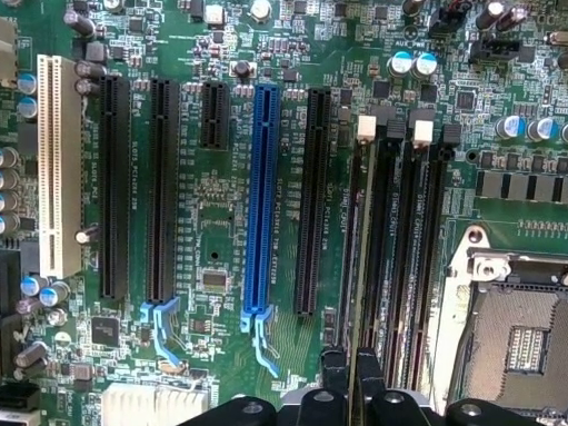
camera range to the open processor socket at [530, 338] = 17.7 cm.
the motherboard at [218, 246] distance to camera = 18.5 cm.
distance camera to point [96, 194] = 18.5 cm.
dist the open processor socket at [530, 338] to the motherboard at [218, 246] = 13.7 cm.
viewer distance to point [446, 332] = 17.9 cm.
